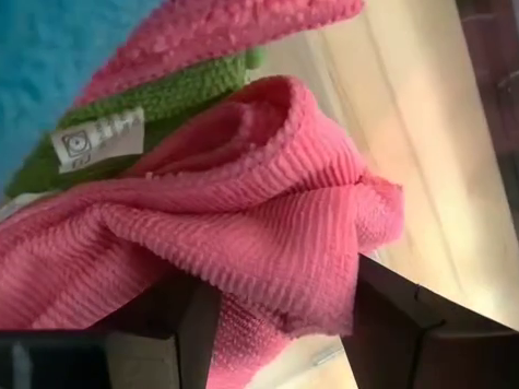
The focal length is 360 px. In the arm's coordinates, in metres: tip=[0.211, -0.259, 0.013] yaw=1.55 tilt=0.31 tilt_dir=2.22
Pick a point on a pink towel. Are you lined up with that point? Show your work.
Pink towel: at (225, 224)
Spot straight below the gripper: (280, 255)
Gap right in the image ~ -0.020 m
Gap up in the image ~ 0.015 m
Image right, in the arm's axes = (cos(yaw), sin(yaw)) = (cos(1.55), sin(1.55)) = (0.021, 1.000)
Image up, in the arm's axes = (-sin(yaw), cos(yaw)) = (-1.000, 0.021)
Move = gap right * image right + gap up * image up = -0.020 * (0.021, 1.000) + 0.015 * (-1.000, 0.021) = (-0.015, -0.020) m
New position = tip + move = (0.211, -0.259) + (-0.015, -0.020) = (0.196, -0.279) m
Length of the move = sqrt((-0.015)**2 + (-0.020)**2) = 0.025 m
Lined up (within 0.02 m)? 0.025 >= 0.02, so no
